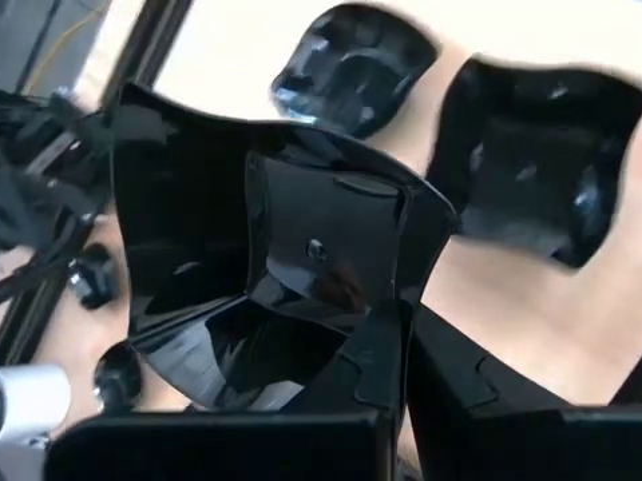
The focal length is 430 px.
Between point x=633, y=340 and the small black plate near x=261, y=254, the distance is 17.2 cm.
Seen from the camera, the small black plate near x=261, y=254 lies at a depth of 14.2 cm.
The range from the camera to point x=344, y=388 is 6.3 cm.
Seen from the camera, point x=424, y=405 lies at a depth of 7.7 cm.
